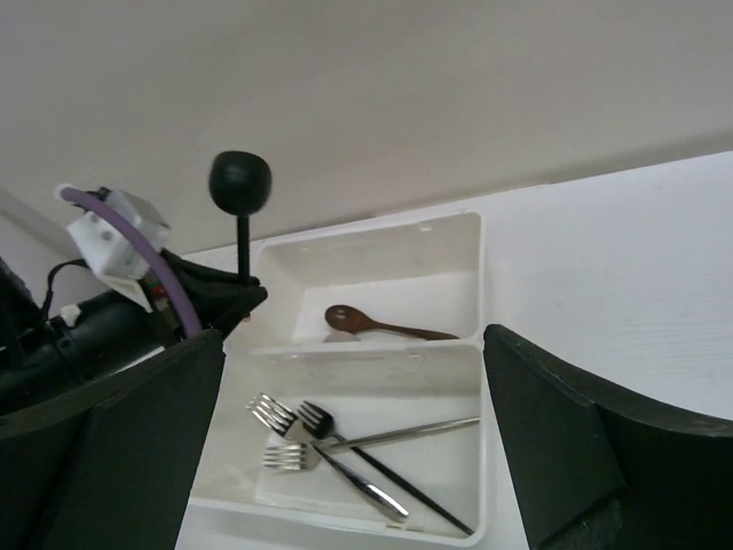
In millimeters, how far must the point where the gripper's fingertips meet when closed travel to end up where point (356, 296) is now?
398

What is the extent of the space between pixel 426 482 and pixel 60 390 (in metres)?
0.29

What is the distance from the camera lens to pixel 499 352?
13.1cm

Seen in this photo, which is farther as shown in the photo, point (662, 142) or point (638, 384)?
point (662, 142)

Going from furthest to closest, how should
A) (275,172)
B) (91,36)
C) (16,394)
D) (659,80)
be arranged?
(275,172) → (91,36) → (659,80) → (16,394)

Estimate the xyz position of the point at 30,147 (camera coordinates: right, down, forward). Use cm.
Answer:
(-44.7, -17.3, 59.1)

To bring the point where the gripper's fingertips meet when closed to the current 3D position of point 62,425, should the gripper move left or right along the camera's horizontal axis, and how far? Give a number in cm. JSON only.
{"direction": "left", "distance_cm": 4.5}

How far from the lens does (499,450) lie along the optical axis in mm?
388

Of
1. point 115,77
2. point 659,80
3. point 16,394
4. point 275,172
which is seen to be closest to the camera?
point 16,394

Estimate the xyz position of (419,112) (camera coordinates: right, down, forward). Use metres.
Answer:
(0.054, -0.174, 0.476)

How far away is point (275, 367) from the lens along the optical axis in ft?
1.49

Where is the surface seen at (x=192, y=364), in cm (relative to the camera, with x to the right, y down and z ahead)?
(-4.8, 2.4, 12.4)

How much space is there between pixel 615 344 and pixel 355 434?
0.26 m

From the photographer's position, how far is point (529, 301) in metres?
0.46

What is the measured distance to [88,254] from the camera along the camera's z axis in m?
0.27

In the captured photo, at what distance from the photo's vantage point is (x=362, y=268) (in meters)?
0.53

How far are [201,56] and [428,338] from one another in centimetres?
36.6

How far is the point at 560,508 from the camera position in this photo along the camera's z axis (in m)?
0.09

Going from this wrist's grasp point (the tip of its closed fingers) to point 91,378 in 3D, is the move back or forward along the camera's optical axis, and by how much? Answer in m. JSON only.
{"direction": "forward", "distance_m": 0.154}

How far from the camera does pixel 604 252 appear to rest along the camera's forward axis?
452 mm

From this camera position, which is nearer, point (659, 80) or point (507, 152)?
point (659, 80)

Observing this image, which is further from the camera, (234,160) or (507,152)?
(507,152)

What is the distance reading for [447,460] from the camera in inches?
15.73

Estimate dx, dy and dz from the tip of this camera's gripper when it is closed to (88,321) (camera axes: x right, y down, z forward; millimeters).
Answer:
(-184, 10, 153)

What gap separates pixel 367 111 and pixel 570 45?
7.96 inches

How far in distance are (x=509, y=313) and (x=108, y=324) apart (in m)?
0.35

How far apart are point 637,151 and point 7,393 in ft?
1.94
